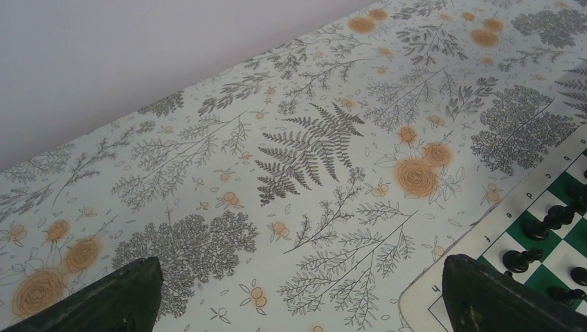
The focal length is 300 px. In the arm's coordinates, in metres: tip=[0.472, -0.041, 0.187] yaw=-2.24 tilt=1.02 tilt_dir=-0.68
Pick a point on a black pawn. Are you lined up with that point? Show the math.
Black pawn: pixel (516, 259)
Going straight down, the gripper lands at: (298, 325)
Error right in the picture ≈ 0.193 m
Error up in the picture ≈ 0.052 m
Picture right, in the arm's axes = (cos(yaw), sin(yaw)) = (cos(-2.24), sin(-2.24)) = (-0.620, -0.784)
Picture up, in the arm's axes = (-sin(yaw), cos(yaw)) = (0.784, -0.620)
Move = error right × picture right + error up × picture up = 0.193 × (-0.620, -0.784) + 0.052 × (0.784, -0.620) = (-0.079, -0.184) m
Target = tip + move = (0.472, -0.041) + (-0.079, -0.184) = (0.393, -0.225) m
Distance to move = √((-0.079)² + (-0.184)²) = 0.200 m
Lined up (within 0.02 m)? 0.200 ≥ 0.02, so no
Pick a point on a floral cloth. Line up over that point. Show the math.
Floral cloth: pixel (298, 179)
Going straight down, the gripper lands at: (298, 325)
Error right in the picture ≈ 0.001 m
Error up in the picture ≈ 0.136 m
Picture right, in the arm's axes = (cos(yaw), sin(yaw)) = (cos(-2.24), sin(-2.24)) = (-0.620, -0.784)
Picture up, in the arm's axes = (-sin(yaw), cos(yaw)) = (0.784, -0.620)
Move = error right × picture right + error up × picture up = 0.001 × (-0.620, -0.784) + 0.136 × (0.784, -0.620) = (0.106, -0.085) m
Target = tip + move = (0.472, -0.041) + (0.106, -0.085) = (0.578, -0.126) m
Distance to move = √(0.106² + (-0.085)²) = 0.136 m
Already lined up (within 0.02 m)? 0.136 ≥ 0.02, so no
